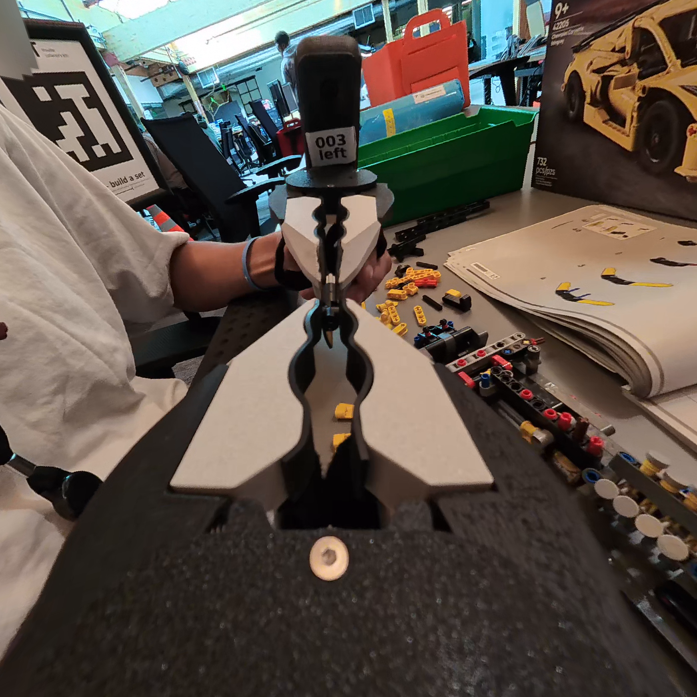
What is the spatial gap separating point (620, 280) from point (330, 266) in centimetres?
24.8

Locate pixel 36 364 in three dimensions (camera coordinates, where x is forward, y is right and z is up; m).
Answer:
(0.216, -0.218, -0.011)

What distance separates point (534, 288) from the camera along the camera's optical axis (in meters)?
0.307

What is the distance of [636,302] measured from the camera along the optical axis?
0.731 feet

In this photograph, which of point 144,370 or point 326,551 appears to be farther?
point 144,370

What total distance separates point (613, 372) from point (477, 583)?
24.2cm

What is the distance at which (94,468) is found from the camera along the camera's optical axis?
239mm

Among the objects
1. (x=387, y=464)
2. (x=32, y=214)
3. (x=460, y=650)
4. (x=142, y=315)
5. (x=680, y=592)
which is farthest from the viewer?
(x=142, y=315)

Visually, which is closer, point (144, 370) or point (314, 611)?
point (314, 611)

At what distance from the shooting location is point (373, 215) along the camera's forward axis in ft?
0.668

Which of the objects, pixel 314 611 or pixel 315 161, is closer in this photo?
pixel 314 611

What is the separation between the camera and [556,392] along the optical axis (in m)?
0.215

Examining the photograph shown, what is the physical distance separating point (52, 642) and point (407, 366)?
85 millimetres

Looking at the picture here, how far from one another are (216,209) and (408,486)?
1.385 meters

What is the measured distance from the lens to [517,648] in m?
0.044

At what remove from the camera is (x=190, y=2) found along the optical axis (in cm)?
450.5

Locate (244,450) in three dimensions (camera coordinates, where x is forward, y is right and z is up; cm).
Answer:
(7.1, -2.3, -2.2)

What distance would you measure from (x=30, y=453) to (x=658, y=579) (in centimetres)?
34.6

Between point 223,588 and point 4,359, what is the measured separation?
0.849ft

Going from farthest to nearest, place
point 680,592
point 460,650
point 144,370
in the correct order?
point 144,370, point 680,592, point 460,650

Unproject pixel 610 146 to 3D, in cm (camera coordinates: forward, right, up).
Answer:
(37.4, 30.0, 23.3)

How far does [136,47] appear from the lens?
15.316 feet

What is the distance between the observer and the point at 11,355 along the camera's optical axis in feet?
0.669
